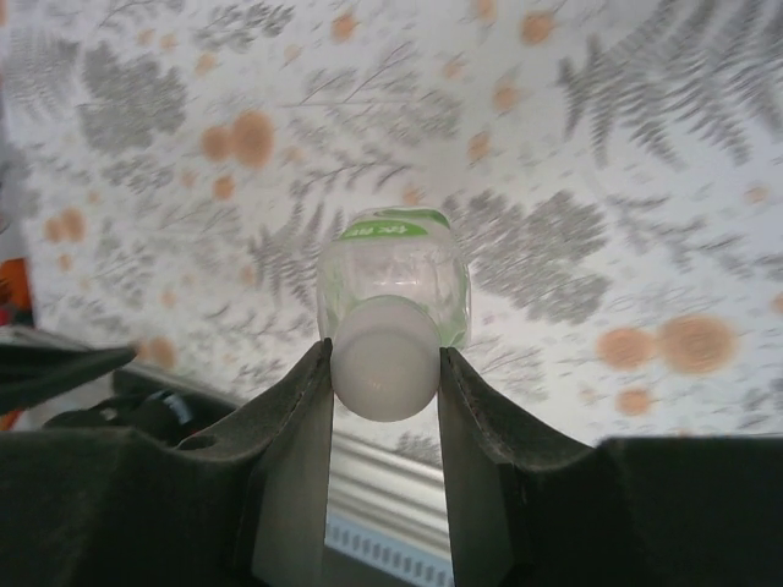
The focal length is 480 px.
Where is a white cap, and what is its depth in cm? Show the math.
Pixel: (387, 341)
Endpoints: (385, 296), (385, 421)
Size in the image = 421 - 296 = 125 px
Actual size: about 3.8 cm
Depth = focal length * actual size / size in the image = 480 * 3.8 / 125 = 14.6 cm
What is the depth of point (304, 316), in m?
0.43
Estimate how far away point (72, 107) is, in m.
0.49
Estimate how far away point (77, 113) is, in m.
0.49
